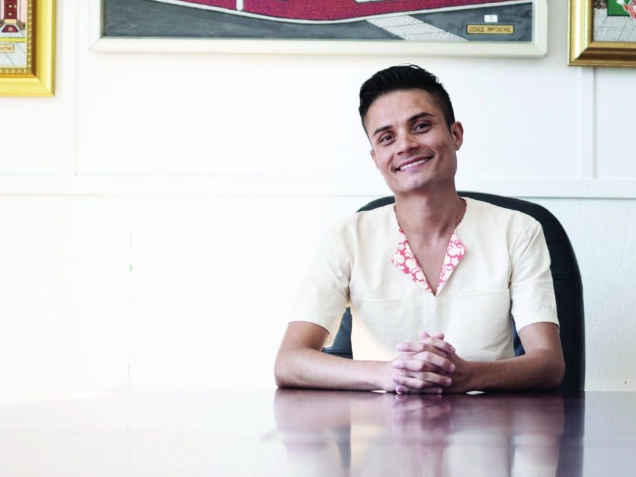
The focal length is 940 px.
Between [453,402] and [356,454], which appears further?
[453,402]

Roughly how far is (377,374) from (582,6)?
1.33 meters

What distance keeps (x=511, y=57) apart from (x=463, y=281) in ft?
2.62

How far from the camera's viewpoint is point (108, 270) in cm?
250

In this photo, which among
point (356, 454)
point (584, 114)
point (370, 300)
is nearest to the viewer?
point (356, 454)

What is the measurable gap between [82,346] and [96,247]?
26 centimetres

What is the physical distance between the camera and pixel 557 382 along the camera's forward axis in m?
1.68

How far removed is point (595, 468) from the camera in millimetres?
644

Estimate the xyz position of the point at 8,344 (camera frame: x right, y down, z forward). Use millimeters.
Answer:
(-803, 278, 2524)

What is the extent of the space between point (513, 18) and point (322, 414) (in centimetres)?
162

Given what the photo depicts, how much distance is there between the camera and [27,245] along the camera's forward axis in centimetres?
252

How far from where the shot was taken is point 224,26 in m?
2.49

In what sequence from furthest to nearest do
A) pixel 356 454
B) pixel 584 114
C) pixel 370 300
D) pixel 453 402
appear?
pixel 584 114, pixel 370 300, pixel 453 402, pixel 356 454

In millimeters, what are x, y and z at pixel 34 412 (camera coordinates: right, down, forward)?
(-321, 199, 1094)

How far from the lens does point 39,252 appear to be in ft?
8.25

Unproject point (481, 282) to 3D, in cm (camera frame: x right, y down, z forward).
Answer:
(33, 9, 188)

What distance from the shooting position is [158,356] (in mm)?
2483

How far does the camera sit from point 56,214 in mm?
2511

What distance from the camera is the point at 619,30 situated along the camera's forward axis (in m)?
2.41

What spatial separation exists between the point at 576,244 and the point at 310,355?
101 centimetres

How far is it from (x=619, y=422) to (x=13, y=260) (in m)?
1.87

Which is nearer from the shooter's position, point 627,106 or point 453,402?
point 453,402
